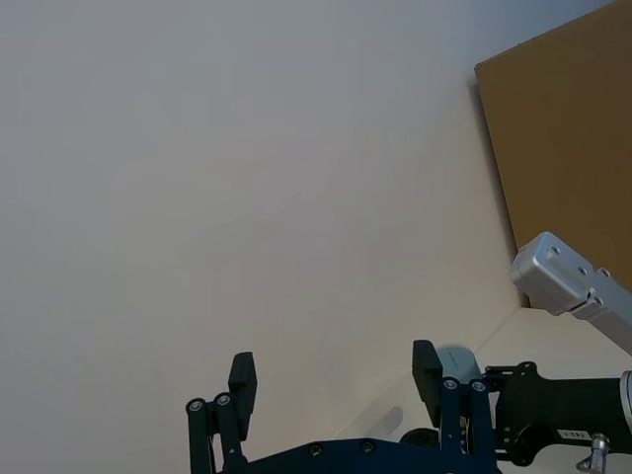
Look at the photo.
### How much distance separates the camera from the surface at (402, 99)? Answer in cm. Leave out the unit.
65.4

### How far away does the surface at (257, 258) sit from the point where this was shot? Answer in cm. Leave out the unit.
48.5

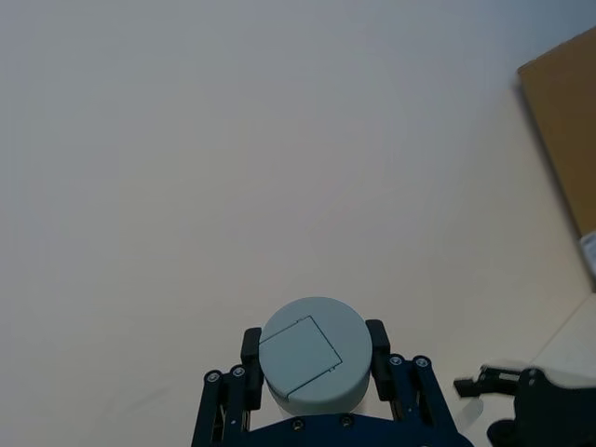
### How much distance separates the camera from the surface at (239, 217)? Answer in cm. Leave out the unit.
48.6

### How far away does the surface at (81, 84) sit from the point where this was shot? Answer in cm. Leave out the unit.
42.4

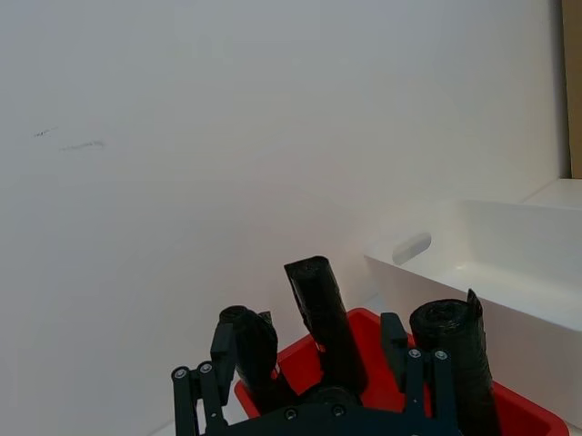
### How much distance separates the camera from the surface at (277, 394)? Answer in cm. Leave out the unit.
35.0

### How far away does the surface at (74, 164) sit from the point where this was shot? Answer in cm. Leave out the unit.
37.2

